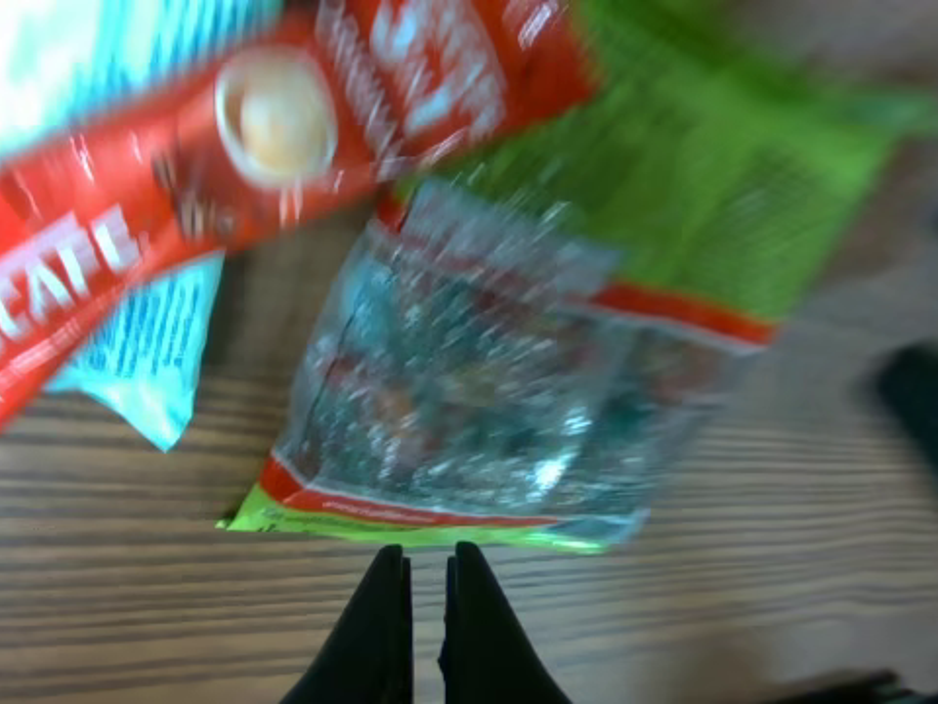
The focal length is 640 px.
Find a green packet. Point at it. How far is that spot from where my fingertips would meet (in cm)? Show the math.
Where the fingertips would meet: pixel (425, 578), depth ≈ 9.5 cm
Green packet: pixel (555, 311), depth ≈ 14.2 cm
Ahead = object depth − fingertip depth = 14.2 − 9.5 = 4.7 cm
Right of the fingertips ≈ 2.9 cm
Down from the fingertips ≈ -4.3 cm
Total distance = √(ahead² + right² + down²) = √(4.7² + 2.9² + (-4.3)²) = 7.0 cm
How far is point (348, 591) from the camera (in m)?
0.207
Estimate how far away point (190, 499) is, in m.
0.165
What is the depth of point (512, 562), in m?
0.230
